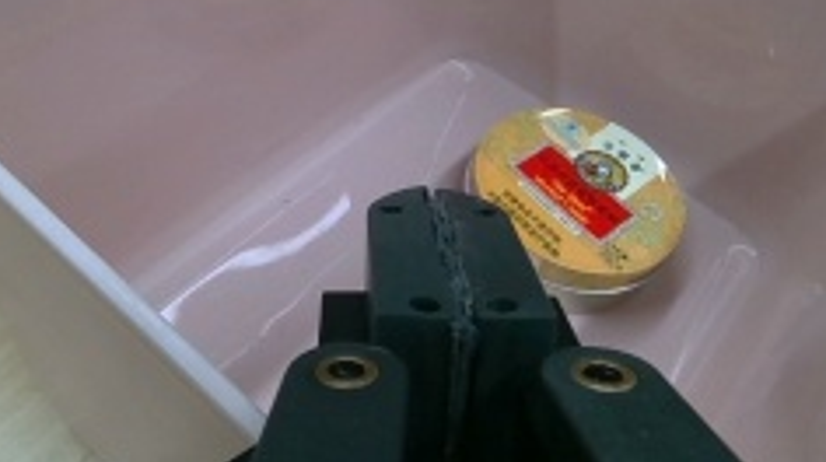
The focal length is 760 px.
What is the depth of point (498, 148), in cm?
25.0
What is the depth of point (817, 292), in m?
0.256
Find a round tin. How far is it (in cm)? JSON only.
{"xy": [582, 183], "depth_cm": 24.5}
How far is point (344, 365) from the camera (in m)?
0.076
